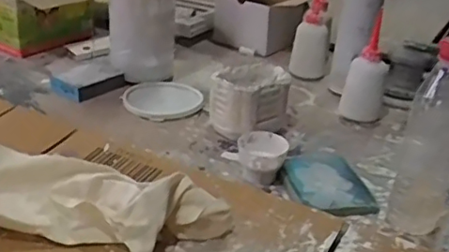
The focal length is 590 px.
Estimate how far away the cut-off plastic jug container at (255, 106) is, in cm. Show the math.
Endpoints: (209, 101), (287, 101)
True size ~ 11.6 cm
Size in the image = 287 - 209 = 78 px
Depth = focal length * true size / size in the image = 590 * 11.6 / 78 = 87.7 cm
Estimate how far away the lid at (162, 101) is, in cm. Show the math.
Endpoints: (122, 101), (203, 101)
True size ~ 13.2 cm
Size in the image = 203 - 122 = 81 px
Depth = focal length * true size / size in the image = 590 * 13.2 / 81 = 96.1 cm
